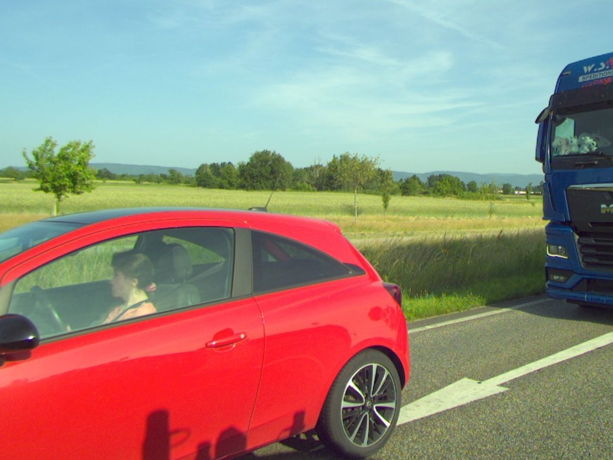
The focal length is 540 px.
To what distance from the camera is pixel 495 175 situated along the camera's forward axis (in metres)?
41.7

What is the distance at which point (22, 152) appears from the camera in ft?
83.5

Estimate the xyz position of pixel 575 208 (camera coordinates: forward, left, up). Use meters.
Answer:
(7.11, -3.71, 0.29)

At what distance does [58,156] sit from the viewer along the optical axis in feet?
83.9

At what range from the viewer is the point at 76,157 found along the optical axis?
25430 mm

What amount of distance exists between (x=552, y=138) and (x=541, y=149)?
0.34 m

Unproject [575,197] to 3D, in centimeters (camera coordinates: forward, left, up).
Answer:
(714, -372, 42)

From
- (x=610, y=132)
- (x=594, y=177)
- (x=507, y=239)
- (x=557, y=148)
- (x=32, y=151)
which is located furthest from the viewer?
(x=32, y=151)

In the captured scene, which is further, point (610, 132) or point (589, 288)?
point (610, 132)

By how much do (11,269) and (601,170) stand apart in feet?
22.8

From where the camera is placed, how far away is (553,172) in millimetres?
7432

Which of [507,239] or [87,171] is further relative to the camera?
[87,171]

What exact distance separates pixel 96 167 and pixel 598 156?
24073 mm

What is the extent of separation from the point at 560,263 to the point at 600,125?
9.35ft

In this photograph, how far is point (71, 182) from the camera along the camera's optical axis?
26028mm

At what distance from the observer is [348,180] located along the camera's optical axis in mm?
33035

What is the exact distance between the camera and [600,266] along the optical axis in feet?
22.7

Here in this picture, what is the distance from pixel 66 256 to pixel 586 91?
7.23m

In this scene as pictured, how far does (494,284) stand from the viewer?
33.1 feet

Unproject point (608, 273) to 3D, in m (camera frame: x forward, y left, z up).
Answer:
(6.84, -4.00, -0.56)

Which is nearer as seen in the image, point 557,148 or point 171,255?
point 171,255

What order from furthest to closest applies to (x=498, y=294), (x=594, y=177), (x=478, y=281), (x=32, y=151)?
(x=32, y=151), (x=478, y=281), (x=498, y=294), (x=594, y=177)

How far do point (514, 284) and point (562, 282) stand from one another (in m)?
2.58
